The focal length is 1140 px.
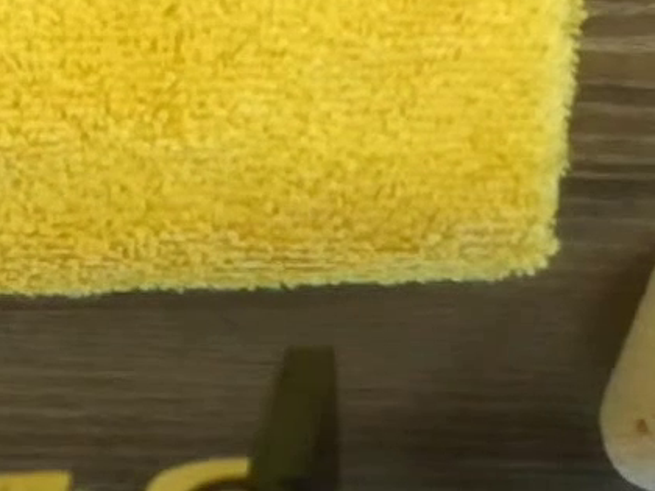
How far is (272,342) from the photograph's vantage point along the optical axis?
0.812ft

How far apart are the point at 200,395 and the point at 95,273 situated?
0.04 m

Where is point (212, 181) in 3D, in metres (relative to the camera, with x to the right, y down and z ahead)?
(-0.022, -0.012, 0.224)

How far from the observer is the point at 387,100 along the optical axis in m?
0.22

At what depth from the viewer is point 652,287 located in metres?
0.23

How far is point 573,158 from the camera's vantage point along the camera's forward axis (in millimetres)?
233

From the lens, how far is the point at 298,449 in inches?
5.01

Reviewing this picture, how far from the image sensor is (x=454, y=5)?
21.1 centimetres

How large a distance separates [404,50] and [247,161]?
3.7 centimetres

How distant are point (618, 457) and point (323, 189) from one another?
0.09 m

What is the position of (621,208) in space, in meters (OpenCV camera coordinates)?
(0.062, -0.008, 0.237)

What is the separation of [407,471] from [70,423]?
74 mm

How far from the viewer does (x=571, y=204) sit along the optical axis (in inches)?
9.32

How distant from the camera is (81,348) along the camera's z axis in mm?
248

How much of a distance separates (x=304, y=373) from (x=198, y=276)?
0.286 ft

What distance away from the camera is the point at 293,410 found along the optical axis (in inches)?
5.36

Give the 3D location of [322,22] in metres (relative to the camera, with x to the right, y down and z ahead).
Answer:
(-0.001, -0.041, 0.213)
